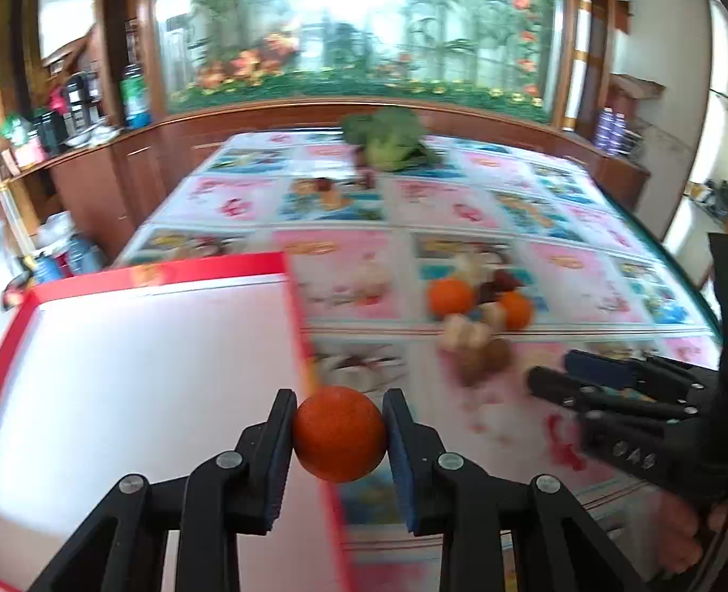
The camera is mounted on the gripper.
From the surface at (331, 312) to the surface at (362, 486) it is 133 mm.
Between the surface at (362, 156) and the surface at (359, 338), the lens is nearest to the surface at (359, 338).
The surface at (213, 137) lies at roughly 1144 mm from the camera.
Looking through the camera, the surface at (362, 486) is about 154 mm away.
Looking through the camera, the surface at (58, 253) is about 1052 mm away.
